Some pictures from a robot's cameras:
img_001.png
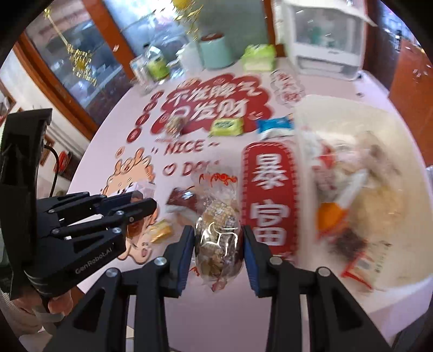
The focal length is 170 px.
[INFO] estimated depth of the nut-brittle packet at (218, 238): 3.8 in
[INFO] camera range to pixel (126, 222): 4.6 in
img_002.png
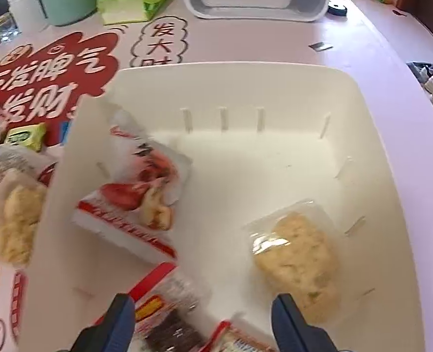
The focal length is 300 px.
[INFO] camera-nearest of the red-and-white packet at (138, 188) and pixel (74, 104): the red-and-white packet at (138, 188)
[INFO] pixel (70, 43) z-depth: 18.7 in
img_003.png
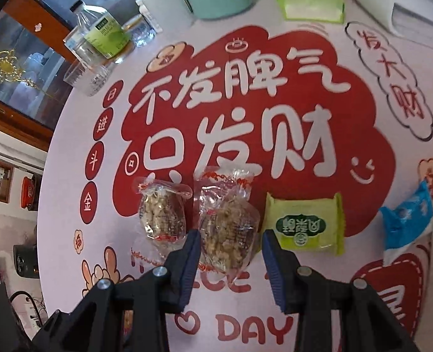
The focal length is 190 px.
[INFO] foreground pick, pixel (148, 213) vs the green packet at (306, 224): the green packet at (306, 224)
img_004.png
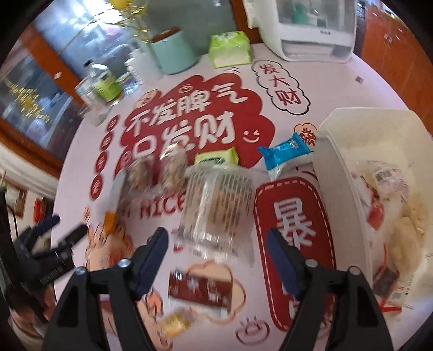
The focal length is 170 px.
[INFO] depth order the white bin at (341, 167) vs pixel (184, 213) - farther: pixel (184, 213)
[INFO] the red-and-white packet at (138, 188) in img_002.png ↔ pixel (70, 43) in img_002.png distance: 16.9 in
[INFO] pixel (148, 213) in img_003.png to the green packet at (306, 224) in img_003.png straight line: 5.1 in
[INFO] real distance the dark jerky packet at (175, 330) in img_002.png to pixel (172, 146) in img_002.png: 7.3 in
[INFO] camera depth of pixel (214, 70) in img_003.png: 8.7 in
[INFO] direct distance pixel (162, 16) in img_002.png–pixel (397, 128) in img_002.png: 17.1 in
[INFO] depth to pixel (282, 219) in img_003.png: 5.2 in
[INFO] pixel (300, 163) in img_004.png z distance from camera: 8.0 in
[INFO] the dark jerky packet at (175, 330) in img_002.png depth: 7.5 in
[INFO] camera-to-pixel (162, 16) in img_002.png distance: 19.6 in
